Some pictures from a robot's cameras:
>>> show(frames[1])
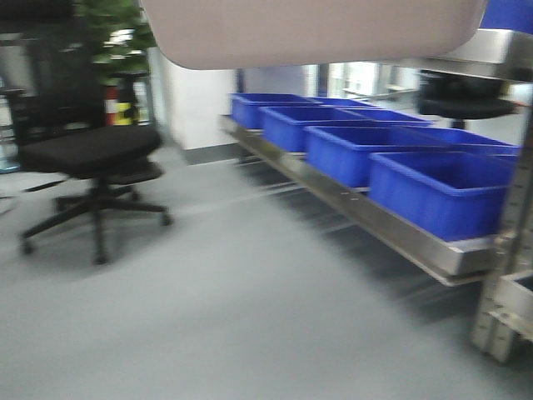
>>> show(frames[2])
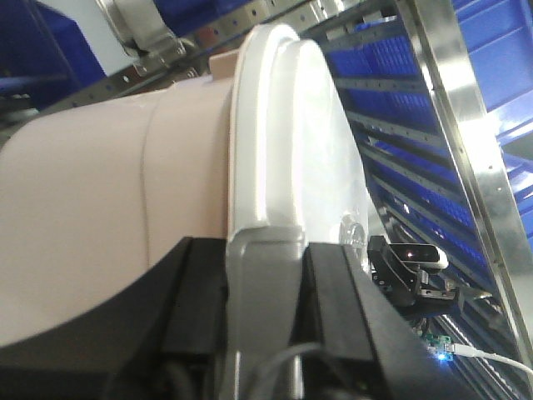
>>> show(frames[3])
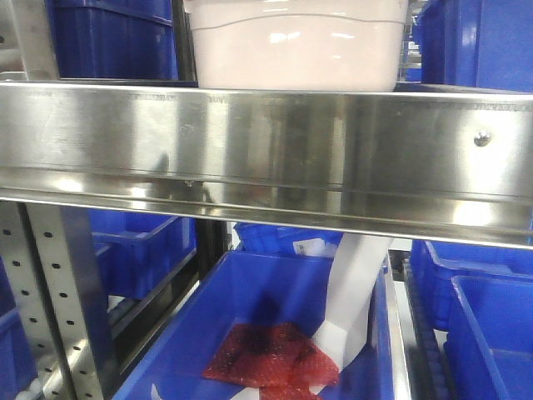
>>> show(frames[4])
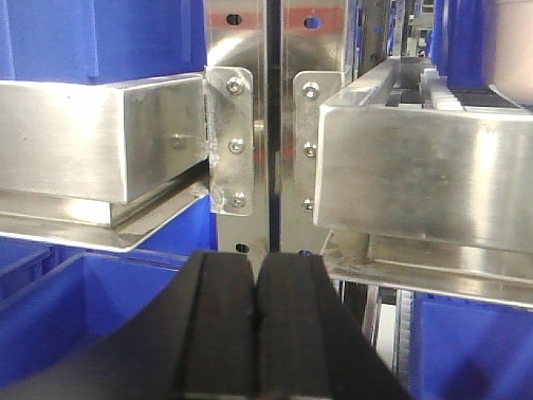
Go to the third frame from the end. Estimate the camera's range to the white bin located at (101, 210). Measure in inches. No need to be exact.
6
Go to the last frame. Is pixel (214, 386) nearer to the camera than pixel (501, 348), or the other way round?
pixel (214, 386)
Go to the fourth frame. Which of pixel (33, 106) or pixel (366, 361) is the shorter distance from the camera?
pixel (366, 361)
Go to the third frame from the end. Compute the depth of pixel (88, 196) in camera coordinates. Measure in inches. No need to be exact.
6
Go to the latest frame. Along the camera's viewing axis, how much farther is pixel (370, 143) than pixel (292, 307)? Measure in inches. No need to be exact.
7
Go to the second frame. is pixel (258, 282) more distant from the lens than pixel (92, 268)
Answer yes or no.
no
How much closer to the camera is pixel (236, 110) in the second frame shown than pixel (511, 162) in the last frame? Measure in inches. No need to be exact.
6
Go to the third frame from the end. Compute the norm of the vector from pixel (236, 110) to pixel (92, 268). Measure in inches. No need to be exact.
3
